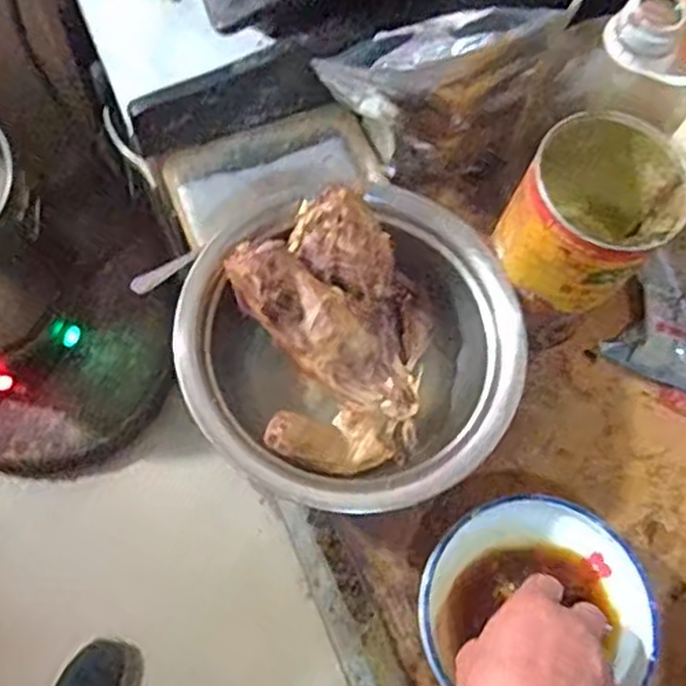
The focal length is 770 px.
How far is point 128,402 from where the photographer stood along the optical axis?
1.416 m

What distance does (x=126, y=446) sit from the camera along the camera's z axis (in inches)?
56.38

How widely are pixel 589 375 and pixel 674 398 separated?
2.79 inches

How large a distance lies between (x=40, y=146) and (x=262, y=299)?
2.729ft

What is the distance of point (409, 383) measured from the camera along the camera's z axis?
1.928 ft

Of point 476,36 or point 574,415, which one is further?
point 574,415

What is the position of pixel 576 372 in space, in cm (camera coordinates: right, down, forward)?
(19.5, 2.4, 64.4)

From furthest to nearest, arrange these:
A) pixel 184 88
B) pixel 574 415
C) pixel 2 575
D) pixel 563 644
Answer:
pixel 2 575, pixel 574 415, pixel 184 88, pixel 563 644

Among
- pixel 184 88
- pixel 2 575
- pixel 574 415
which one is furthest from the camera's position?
pixel 2 575

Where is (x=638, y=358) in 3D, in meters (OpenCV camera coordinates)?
(0.245, 0.013, 0.641)

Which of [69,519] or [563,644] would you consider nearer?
[563,644]

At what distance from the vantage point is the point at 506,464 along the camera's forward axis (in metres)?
0.618

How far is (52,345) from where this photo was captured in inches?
52.76

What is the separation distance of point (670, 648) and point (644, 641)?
0.152ft

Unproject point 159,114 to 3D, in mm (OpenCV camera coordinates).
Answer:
(-139, -173, 577)

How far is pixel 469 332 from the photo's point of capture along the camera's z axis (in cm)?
61.4

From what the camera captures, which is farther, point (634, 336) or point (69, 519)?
point (69, 519)

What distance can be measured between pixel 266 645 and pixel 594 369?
995mm

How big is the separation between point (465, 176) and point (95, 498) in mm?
1039

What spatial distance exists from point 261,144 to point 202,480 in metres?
0.934

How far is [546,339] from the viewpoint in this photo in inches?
25.40

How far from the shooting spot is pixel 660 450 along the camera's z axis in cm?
62.6

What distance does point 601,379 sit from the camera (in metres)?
0.645
